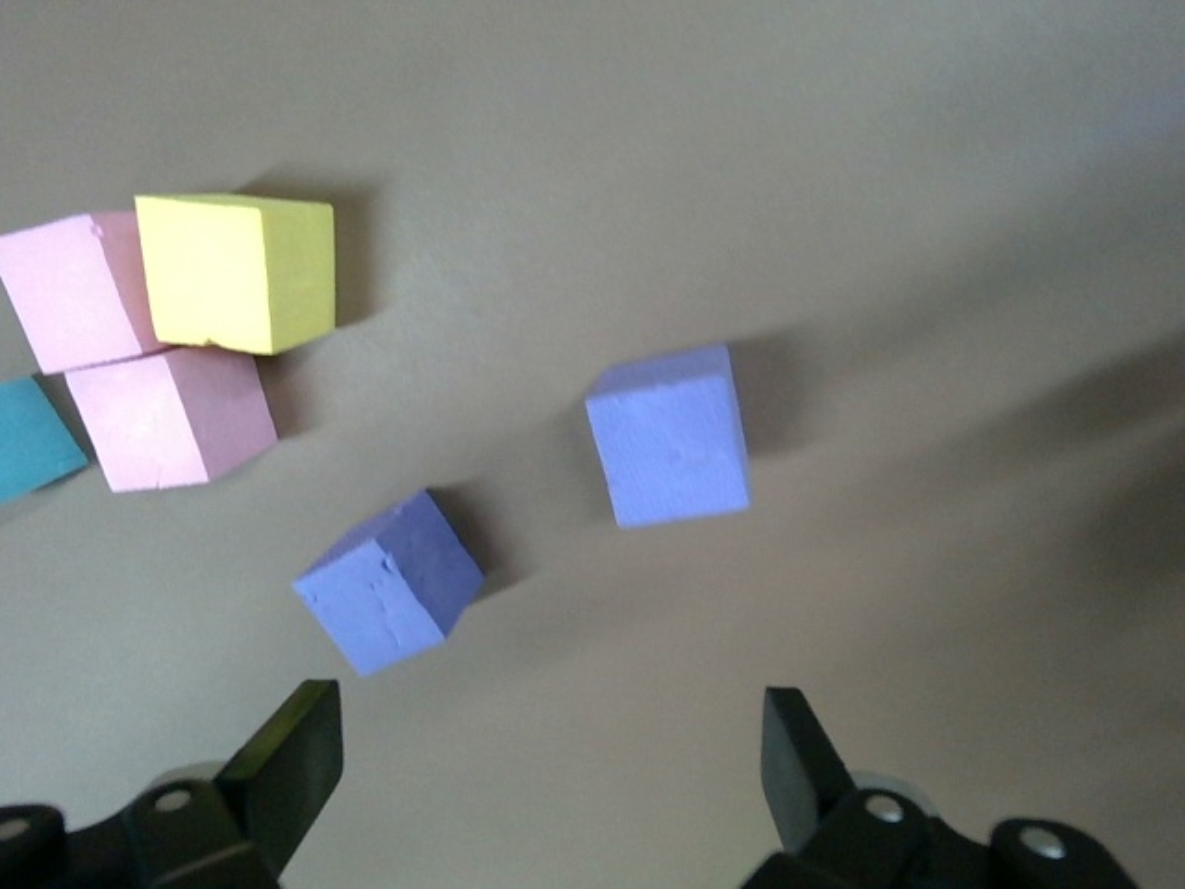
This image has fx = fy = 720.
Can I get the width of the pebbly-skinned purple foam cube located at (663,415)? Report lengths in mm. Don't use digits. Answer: sixty millimetres
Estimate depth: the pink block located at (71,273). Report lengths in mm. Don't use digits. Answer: three hundred twenty-two millimetres
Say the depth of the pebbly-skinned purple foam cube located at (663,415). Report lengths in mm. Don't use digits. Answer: two hundred ninety-five millimetres
